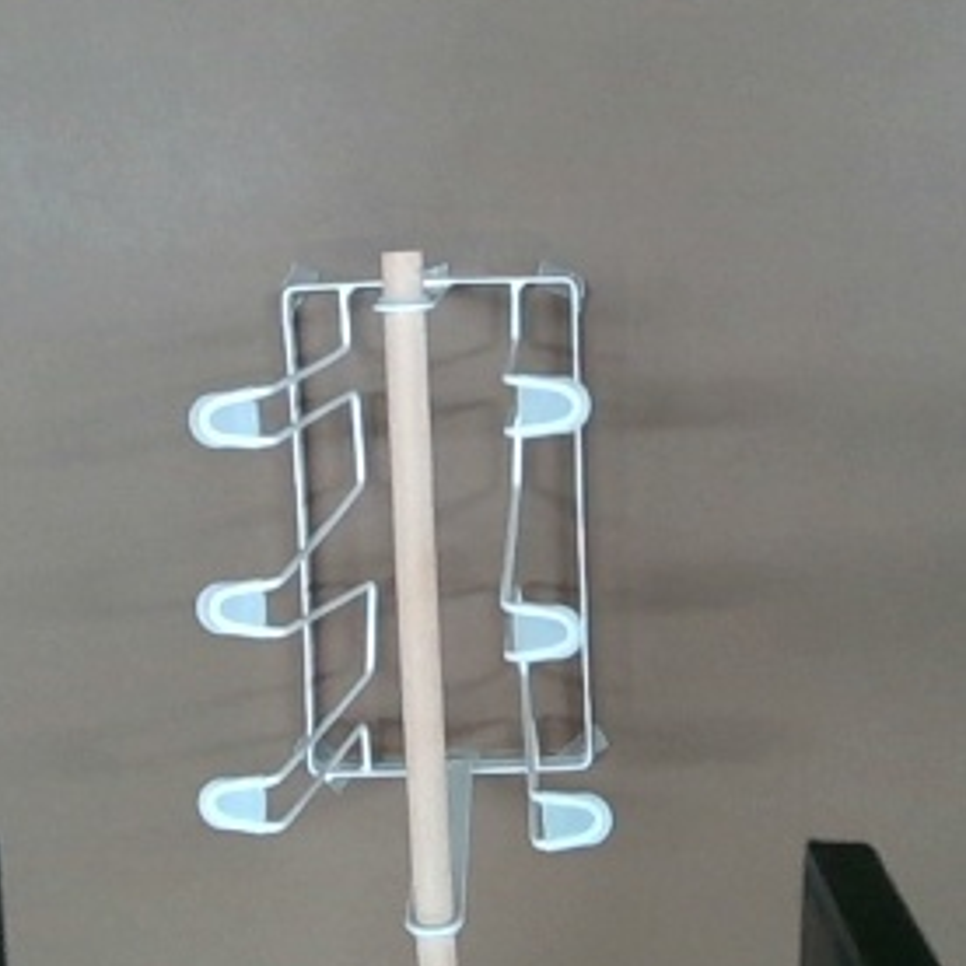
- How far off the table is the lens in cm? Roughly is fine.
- 61 cm
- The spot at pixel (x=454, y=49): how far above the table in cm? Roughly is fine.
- 0 cm
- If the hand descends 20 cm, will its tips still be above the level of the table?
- yes
